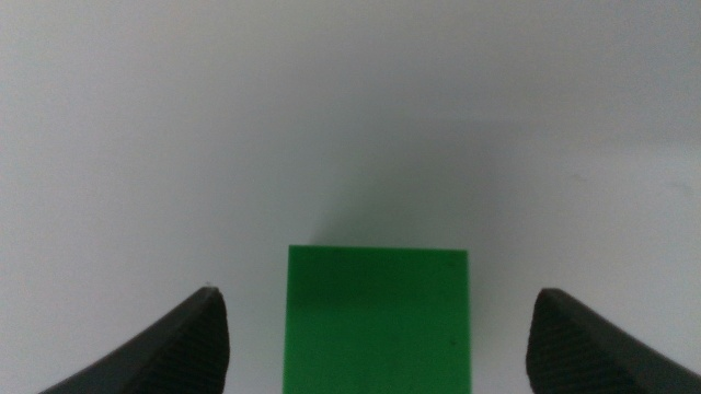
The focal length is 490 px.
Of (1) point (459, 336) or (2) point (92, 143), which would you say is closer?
(1) point (459, 336)

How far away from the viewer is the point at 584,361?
9.4 centimetres

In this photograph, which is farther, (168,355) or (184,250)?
(184,250)

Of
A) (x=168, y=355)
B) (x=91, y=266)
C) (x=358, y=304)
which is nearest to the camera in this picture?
(x=168, y=355)

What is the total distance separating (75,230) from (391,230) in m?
0.110

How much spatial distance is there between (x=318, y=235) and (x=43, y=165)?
0.099 meters

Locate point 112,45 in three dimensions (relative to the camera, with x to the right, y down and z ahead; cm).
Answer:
(-8.6, -5.4, 18.0)

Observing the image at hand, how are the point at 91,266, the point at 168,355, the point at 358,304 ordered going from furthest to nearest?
the point at 91,266 > the point at 358,304 > the point at 168,355

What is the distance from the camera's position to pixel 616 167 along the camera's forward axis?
181 mm

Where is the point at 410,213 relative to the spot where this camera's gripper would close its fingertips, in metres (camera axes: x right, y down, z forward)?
(0.015, -0.025, 0.058)

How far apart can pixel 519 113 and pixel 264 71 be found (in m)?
0.095

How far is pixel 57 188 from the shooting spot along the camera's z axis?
174 millimetres

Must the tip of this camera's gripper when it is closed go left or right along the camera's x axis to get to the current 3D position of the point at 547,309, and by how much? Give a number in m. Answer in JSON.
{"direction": "right", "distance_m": 0.037}

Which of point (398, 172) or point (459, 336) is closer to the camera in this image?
point (459, 336)

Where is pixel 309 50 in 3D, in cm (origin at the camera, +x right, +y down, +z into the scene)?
(-1.5, -5.3, 18.2)

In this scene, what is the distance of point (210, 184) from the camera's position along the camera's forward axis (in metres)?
0.176

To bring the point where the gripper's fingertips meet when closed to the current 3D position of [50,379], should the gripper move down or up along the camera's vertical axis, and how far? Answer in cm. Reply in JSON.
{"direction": "down", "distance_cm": 3.1}

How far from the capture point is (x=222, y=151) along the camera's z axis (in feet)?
0.582

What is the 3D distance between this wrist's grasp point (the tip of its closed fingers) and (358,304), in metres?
0.017

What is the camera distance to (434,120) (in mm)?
181

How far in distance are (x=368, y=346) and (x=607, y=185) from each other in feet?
0.357

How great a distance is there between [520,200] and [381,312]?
7.5 centimetres

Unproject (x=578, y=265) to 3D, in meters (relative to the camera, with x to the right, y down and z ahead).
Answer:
(0.081, 0.025, 0.177)

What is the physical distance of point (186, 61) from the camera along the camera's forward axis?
0.591ft

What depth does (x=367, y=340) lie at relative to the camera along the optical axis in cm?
13.4

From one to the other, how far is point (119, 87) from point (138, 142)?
0.022 m

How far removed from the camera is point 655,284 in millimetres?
177
